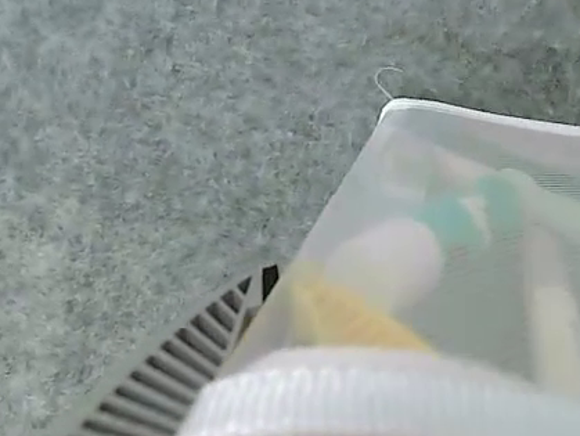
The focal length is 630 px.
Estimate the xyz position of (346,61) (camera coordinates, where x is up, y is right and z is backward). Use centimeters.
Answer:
(5.7, 2.1, -22.7)

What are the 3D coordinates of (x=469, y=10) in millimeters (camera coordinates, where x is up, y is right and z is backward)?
(76, 66, -224)

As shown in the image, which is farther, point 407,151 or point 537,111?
point 537,111

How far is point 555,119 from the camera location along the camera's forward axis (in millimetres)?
233

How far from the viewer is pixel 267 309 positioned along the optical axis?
0.09m

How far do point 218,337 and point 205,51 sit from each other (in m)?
0.16

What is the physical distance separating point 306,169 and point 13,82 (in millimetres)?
108

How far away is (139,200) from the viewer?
0.24 metres

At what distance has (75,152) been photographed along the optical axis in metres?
0.23

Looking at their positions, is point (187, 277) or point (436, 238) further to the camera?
point (187, 277)

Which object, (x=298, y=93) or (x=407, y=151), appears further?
(x=298, y=93)

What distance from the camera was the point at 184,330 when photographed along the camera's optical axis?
0.09 m

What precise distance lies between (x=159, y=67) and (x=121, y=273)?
7.8cm

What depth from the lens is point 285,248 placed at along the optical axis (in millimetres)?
239

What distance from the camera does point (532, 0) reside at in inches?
8.81

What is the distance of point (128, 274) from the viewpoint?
0.795ft

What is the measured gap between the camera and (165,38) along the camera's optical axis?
0.737 ft

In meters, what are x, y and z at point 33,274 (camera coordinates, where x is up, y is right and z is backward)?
(-0.021, -0.095, -0.242)

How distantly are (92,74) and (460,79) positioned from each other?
134 millimetres

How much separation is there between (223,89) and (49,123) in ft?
0.21

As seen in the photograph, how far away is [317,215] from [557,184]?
7.7cm
